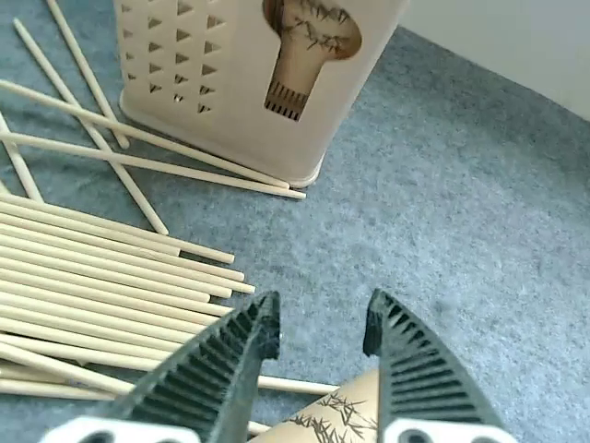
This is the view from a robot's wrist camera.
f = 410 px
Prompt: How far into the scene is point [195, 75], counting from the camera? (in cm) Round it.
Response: About 23 centimetres

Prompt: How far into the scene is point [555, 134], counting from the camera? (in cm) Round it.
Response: About 43 centimetres

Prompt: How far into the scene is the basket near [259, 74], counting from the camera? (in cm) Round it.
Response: About 22 centimetres

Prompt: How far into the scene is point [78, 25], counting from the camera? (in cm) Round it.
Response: About 30 centimetres

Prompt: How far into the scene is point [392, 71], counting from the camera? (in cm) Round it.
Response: About 39 centimetres

